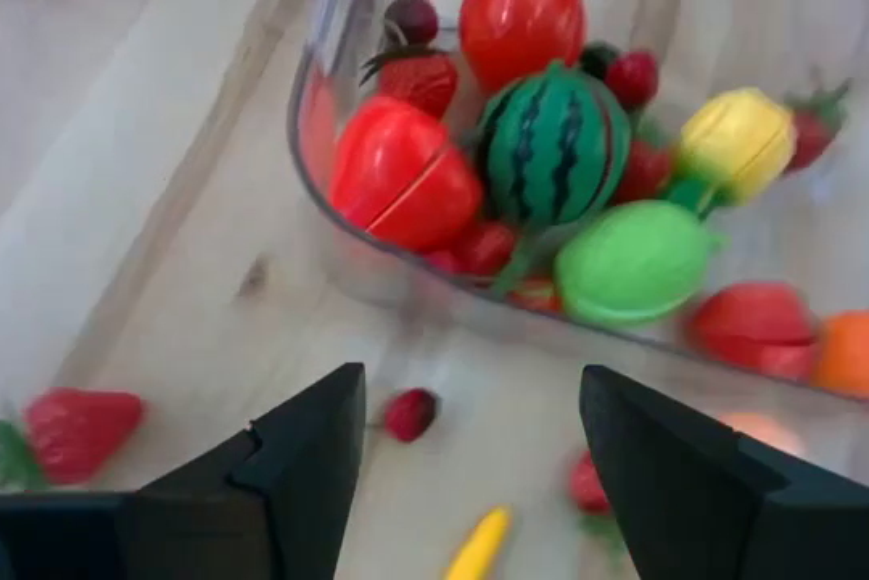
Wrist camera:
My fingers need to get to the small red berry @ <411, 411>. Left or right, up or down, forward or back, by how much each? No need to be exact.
Left 17 millimeters / down 56 millimeters / forward 78 millimeters.
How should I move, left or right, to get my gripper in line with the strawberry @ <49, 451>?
Left.
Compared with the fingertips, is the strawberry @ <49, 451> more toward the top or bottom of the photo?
Bottom.
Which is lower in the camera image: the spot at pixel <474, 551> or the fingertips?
The spot at pixel <474, 551>.
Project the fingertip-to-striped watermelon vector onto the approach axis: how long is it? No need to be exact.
About 99 millimeters.
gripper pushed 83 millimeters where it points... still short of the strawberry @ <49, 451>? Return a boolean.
False
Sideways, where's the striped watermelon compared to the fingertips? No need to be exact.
Right 35 millimeters.
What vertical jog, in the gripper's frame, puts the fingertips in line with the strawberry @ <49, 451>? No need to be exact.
Down 45 millimeters.
